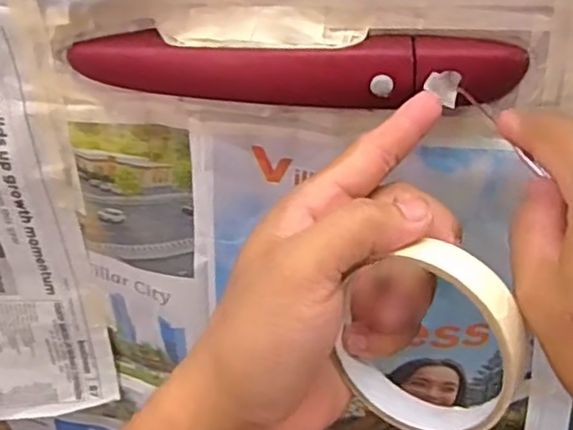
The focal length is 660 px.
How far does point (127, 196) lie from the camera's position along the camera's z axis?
40.7 centimetres

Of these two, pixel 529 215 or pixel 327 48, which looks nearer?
pixel 529 215

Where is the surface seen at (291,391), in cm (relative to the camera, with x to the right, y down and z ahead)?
(0.2, 7.0, 26.0)

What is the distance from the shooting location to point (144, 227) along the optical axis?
16.36 inches

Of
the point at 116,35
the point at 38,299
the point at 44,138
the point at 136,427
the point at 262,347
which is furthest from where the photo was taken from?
the point at 38,299

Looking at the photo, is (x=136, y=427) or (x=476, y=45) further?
(x=476, y=45)

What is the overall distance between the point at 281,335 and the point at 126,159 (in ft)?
0.628

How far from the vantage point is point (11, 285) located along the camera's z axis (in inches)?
18.63

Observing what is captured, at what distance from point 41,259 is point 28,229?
0.027 meters

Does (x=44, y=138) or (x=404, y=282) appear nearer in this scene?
(x=404, y=282)

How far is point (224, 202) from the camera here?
39.1 centimetres

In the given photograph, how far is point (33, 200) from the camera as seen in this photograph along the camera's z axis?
42.4 centimetres

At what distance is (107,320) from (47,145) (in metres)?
0.152

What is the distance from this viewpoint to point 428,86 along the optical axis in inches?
12.49

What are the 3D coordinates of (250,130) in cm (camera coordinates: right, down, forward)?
(-2.0, -4.7, 36.3)

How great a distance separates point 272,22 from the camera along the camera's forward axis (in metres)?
0.331

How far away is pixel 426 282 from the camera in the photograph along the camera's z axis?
0.291 meters

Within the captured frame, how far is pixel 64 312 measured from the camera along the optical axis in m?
0.485

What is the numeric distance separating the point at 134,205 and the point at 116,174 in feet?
0.076

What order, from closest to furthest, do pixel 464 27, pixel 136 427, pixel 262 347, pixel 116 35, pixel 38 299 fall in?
1. pixel 262 347
2. pixel 136 427
3. pixel 464 27
4. pixel 116 35
5. pixel 38 299

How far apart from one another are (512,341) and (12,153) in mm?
310

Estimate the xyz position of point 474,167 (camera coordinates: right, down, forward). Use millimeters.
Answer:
(101, -25, 350)

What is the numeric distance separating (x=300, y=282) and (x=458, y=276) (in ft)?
0.201
